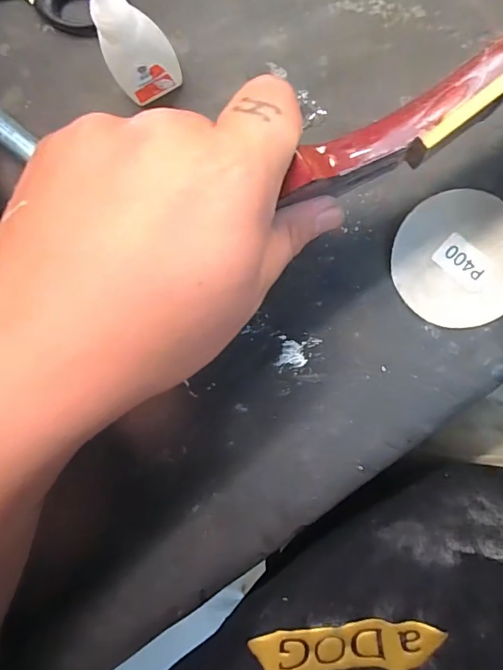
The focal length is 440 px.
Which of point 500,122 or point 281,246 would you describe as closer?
point 281,246

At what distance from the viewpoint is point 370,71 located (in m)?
0.24

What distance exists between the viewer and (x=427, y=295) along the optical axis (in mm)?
240

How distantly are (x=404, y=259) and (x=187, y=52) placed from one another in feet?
0.56

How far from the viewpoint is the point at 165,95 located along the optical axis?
0.25 metres

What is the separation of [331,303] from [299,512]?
122 mm

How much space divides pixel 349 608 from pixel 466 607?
0.06 metres

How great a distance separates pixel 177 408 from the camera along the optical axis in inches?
10.18

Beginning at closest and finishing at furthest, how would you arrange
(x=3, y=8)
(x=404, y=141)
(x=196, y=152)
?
(x=196, y=152)
(x=404, y=141)
(x=3, y=8)

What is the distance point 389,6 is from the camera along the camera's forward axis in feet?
0.79

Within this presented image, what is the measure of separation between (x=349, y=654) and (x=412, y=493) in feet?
0.46

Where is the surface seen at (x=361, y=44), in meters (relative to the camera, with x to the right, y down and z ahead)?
(0.061, -0.162, 0.244)

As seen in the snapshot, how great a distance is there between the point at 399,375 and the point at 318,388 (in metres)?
0.05

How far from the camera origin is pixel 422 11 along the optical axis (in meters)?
0.24

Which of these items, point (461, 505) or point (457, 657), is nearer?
point (457, 657)

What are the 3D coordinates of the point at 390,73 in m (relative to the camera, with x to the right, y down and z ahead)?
(0.077, -0.145, 0.242)

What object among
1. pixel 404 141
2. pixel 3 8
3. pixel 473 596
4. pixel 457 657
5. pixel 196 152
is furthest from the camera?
pixel 3 8

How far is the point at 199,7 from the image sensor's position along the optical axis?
9.92 inches

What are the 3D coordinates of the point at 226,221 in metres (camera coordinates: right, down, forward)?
(-0.008, -0.036, 0.138)

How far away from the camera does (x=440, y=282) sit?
0.24 metres

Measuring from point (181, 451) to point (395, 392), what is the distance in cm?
12.8

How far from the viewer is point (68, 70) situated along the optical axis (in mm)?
267

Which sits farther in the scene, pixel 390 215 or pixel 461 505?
pixel 461 505
